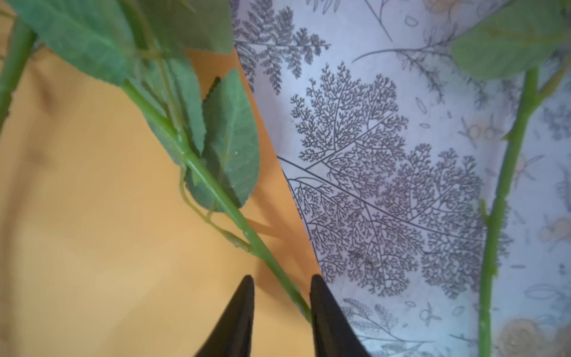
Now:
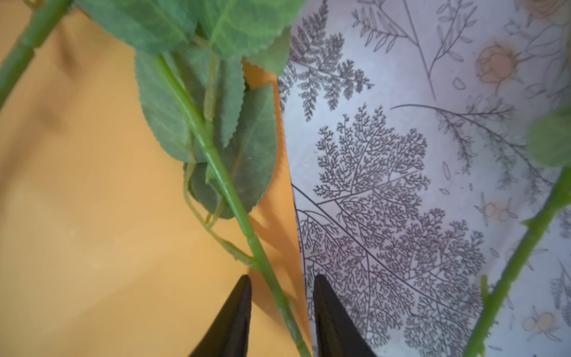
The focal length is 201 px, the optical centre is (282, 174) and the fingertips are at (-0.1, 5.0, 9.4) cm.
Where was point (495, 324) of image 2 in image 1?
[511, 242]
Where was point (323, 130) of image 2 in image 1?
[294, 99]
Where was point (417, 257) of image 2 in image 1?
[415, 195]
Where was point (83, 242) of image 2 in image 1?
[97, 263]
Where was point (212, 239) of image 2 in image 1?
[214, 230]
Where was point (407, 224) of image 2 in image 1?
[397, 166]
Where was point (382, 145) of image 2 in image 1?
[353, 98]
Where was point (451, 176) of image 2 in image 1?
[427, 110]
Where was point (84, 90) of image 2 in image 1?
[65, 122]
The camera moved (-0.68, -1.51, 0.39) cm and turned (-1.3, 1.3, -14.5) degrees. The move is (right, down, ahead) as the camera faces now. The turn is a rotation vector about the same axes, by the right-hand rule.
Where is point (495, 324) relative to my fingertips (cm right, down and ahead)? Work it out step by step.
Match in image 1: (511, 242)
Lens distortion: small, but non-square pixels can throw off triangulation
Depth by eye ≈ 11.3 cm
Right of the camera ≈ 12.1 cm
Down from the camera ≈ 7.9 cm
Offset = (right, down, depth) - fingertips = (12.1, 7.9, 11.3) - (-0.1, 5.0, 9.4) = (12.2, 2.9, 1.9) cm
Between the fingers? no
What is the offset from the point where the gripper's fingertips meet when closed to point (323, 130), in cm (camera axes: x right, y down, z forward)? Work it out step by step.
Match in image 1: (294, 99)
Lens distortion: small, but non-square pixels can throw off triangulation
Depth by eye ≈ 9.3 cm
Right of the camera = (x - centre x) × depth / focal length = (323 - 282) × 9.3 / 201 = 1.9 cm
Down from the camera = (y - centre y) × depth / focal length = (130 - 174) × 9.3 / 201 = -2.0 cm
Offset = (right, down, depth) - fingertips = (1.9, -2.0, 9.3) - (-0.1, 5.0, 9.4) = (2.0, -7.0, -0.1) cm
Between the fingers? no
